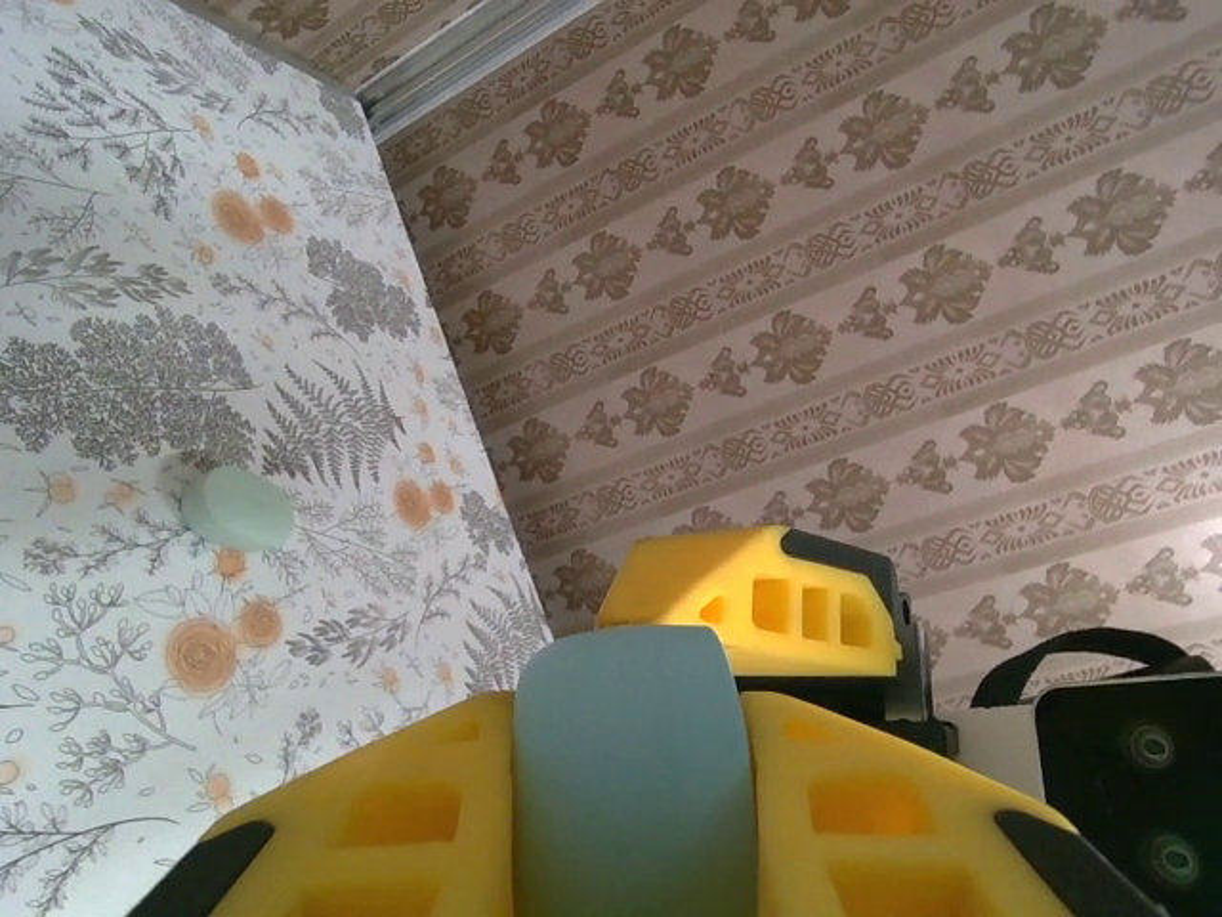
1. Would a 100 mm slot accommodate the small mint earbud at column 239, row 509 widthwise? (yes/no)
Yes.
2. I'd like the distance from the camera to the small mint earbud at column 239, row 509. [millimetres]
406 mm.
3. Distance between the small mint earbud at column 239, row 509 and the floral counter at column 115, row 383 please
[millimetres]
92 mm.
